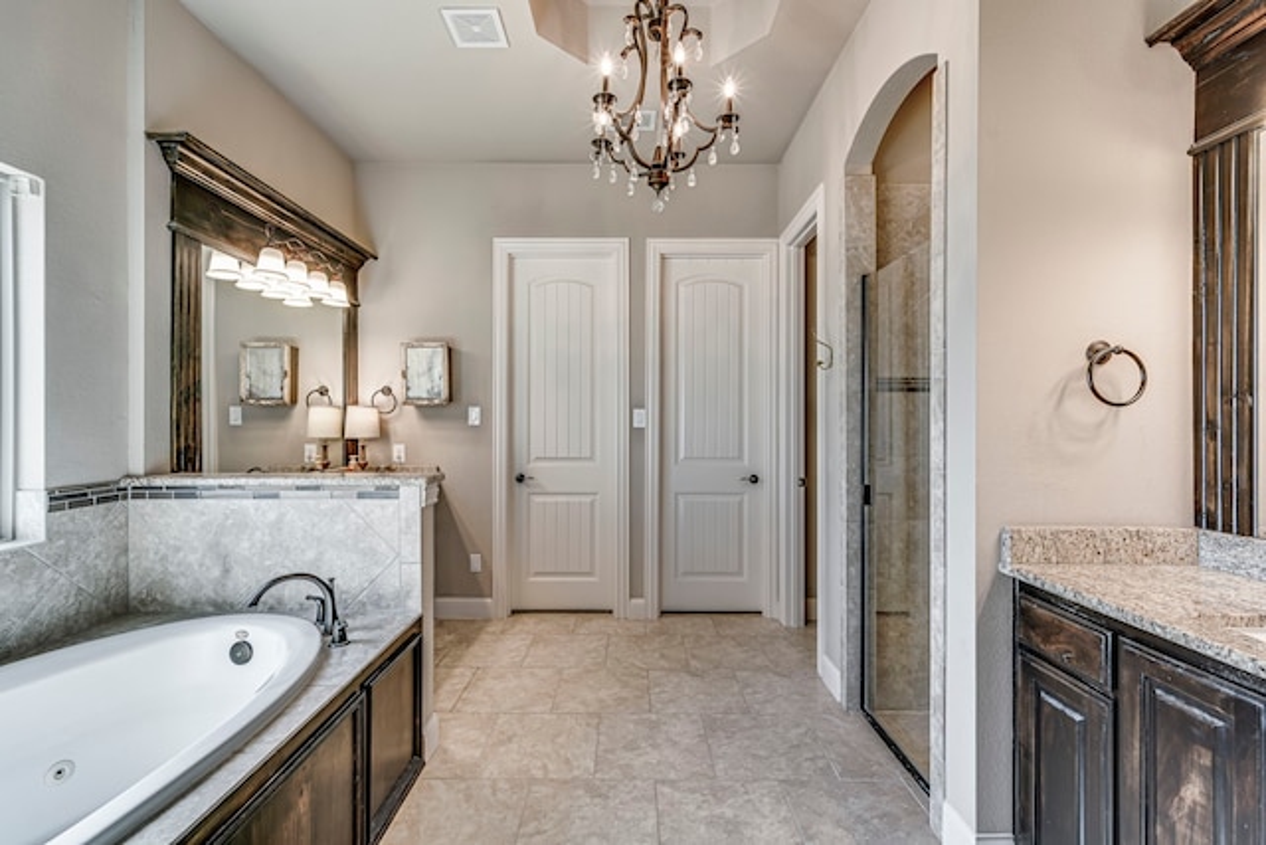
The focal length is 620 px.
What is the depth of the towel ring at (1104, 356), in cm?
164.3
